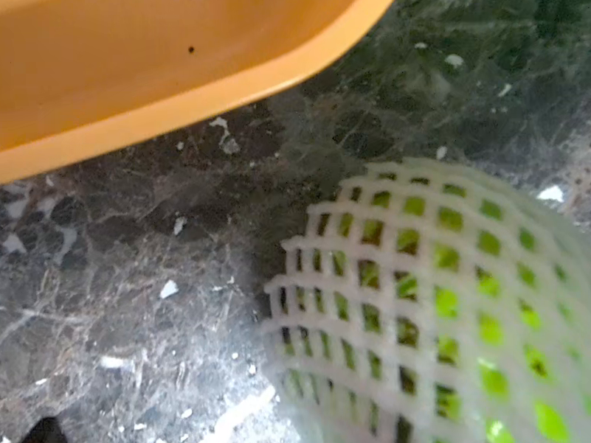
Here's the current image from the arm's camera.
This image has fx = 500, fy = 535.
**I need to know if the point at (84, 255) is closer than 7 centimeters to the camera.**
No

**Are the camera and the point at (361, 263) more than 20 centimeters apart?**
No

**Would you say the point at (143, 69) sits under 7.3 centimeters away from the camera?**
No

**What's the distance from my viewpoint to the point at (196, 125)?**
15.7 centimeters

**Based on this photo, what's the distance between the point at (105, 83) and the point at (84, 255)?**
5.3 centimeters

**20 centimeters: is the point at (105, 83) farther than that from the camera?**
No

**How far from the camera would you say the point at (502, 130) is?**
17.9 centimeters

